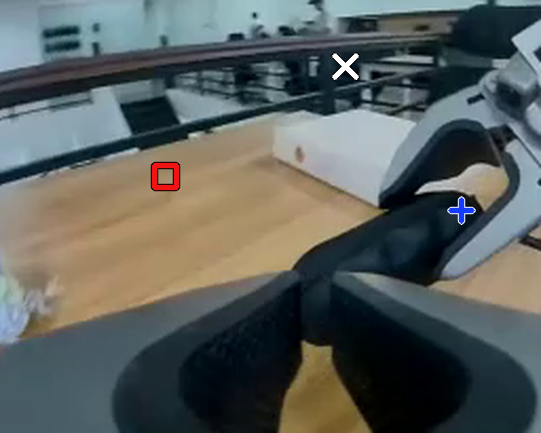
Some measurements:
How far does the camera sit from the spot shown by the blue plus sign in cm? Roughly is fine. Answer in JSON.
{"value_cm": 20}
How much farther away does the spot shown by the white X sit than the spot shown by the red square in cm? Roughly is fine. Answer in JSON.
{"value_cm": 196}
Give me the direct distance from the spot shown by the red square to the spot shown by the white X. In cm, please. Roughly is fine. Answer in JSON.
{"value_cm": 247}
